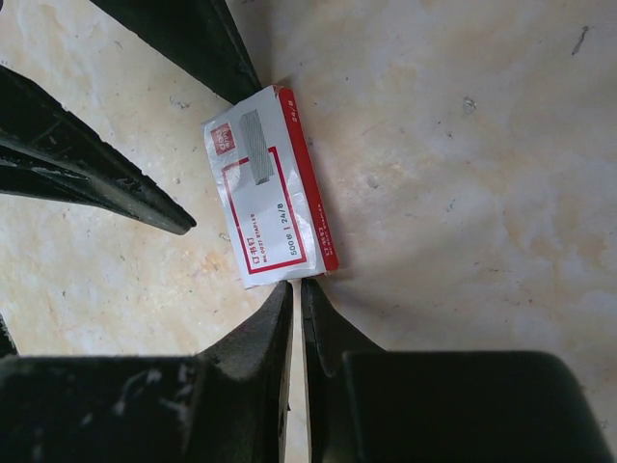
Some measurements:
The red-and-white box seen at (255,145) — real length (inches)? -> 2.6
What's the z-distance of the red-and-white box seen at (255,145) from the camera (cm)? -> 13.8
